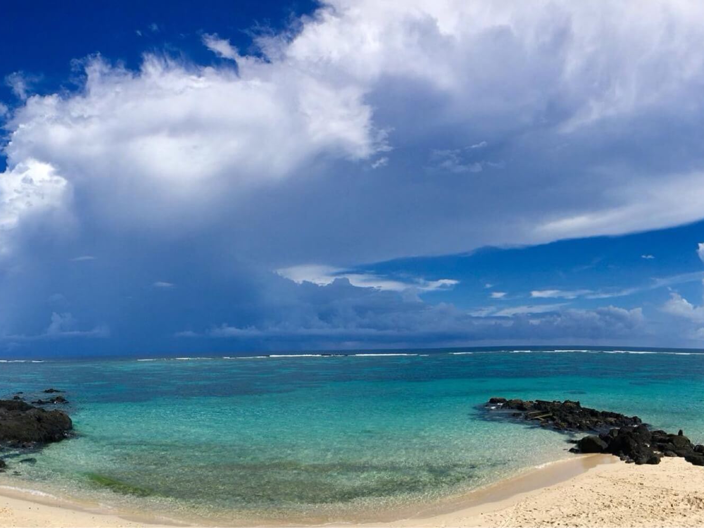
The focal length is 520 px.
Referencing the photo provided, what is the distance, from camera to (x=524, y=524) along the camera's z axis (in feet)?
51.1

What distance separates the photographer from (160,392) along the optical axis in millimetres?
58577

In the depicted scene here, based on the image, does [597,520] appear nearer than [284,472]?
Yes

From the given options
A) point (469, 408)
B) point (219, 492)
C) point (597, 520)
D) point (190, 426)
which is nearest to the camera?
point (597, 520)

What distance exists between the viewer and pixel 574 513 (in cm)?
1642

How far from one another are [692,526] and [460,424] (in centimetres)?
2055

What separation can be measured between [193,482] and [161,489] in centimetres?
134

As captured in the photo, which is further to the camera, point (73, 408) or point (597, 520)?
point (73, 408)

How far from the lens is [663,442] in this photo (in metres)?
26.6

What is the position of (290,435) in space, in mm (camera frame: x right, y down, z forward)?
(-3633, 10294, 31088)

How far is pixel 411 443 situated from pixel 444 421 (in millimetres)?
8423

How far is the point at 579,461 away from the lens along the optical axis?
25.1 m

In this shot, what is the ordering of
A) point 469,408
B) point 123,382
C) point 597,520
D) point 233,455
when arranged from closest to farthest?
point 597,520, point 233,455, point 469,408, point 123,382

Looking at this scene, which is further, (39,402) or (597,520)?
(39,402)

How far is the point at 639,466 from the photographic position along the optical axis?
923 inches

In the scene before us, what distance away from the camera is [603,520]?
15621mm

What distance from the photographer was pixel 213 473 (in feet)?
75.1

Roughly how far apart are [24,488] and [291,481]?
420 inches

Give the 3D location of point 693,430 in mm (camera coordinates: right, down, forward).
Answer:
(21613, 10552, 32269)

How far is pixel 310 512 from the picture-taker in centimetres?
1797

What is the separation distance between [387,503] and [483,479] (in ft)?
17.0

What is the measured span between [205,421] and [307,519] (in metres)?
22.0

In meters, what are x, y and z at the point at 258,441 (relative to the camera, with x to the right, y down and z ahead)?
(-5.25, 10.06, 29.42)
